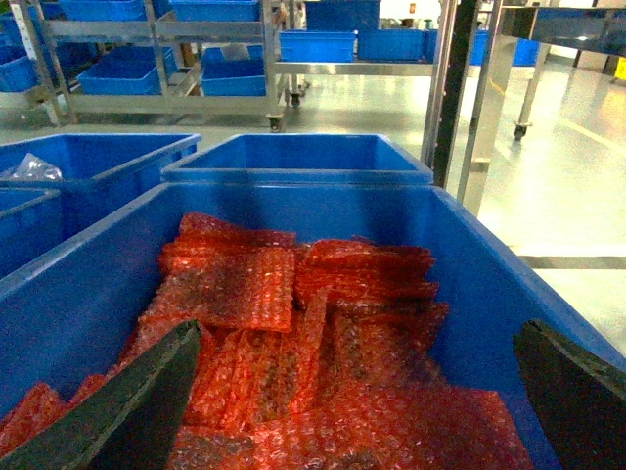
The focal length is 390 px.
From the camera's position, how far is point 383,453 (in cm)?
21.1

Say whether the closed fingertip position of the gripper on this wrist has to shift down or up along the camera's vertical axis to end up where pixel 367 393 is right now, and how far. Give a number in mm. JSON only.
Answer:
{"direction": "down", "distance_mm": 73}

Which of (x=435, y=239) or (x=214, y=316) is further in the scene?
(x=435, y=239)

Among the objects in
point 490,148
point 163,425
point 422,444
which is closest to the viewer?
point 163,425

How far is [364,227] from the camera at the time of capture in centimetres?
49.9

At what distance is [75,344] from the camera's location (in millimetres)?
289

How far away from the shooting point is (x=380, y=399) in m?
0.247

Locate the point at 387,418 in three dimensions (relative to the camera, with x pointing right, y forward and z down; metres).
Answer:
(0.041, 0.232, 0.103)

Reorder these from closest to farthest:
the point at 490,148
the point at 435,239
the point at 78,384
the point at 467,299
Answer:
the point at 78,384, the point at 467,299, the point at 435,239, the point at 490,148

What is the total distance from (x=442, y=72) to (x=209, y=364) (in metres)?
0.619

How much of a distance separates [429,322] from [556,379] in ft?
1.033

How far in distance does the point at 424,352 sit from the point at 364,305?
0.075m

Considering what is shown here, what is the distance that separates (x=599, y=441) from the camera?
7.6 centimetres

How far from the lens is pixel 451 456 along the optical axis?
21.2cm

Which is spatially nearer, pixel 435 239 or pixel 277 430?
pixel 277 430

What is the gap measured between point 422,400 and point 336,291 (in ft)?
0.508

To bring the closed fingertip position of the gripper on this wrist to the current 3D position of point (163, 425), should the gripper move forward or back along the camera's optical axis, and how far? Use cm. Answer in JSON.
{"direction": "back", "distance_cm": 2.1}

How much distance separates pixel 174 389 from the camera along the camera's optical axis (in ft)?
0.276

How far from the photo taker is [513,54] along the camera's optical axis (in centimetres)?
64.2

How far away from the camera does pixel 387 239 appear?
0.504 meters

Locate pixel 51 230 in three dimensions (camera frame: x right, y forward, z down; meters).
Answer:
(-0.310, 0.453, -0.017)

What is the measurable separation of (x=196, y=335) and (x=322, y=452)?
15.3 cm

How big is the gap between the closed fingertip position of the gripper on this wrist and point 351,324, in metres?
0.282

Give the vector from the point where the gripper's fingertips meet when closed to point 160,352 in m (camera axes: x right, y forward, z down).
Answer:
(-0.042, -0.019, 0.000)

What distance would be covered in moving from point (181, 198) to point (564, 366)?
18.35 inches

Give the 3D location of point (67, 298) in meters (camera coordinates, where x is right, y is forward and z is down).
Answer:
(-0.182, 0.284, 0.038)

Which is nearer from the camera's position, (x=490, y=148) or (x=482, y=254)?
(x=482, y=254)
